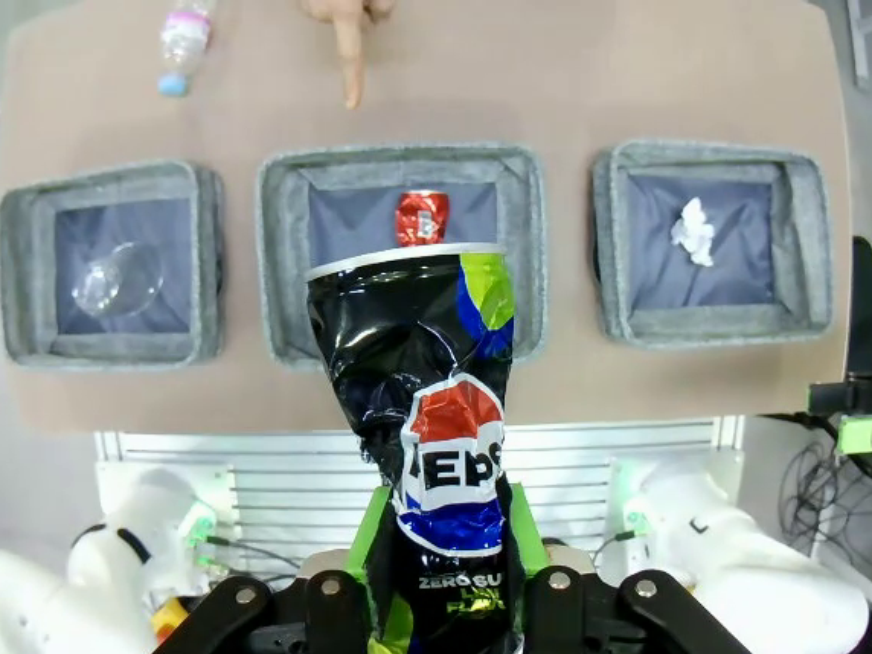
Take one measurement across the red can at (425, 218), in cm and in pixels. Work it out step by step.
Physical size ~ 5.2 cm
Edge pixels: (397, 218), (447, 218)
Apparent size = 447 - 397 = 50 px
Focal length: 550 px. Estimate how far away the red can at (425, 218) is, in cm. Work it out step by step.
Depth = focal length * physical size / apparent size = 550 * 5.2 / 50 = 57.2 cm
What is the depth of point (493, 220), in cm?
59.0
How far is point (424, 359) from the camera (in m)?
0.123
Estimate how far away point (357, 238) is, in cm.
59.4
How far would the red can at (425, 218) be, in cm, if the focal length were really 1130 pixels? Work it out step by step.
Depth = focal length * physical size / apparent size = 1130 * 5.2 / 50 = 117.5 cm
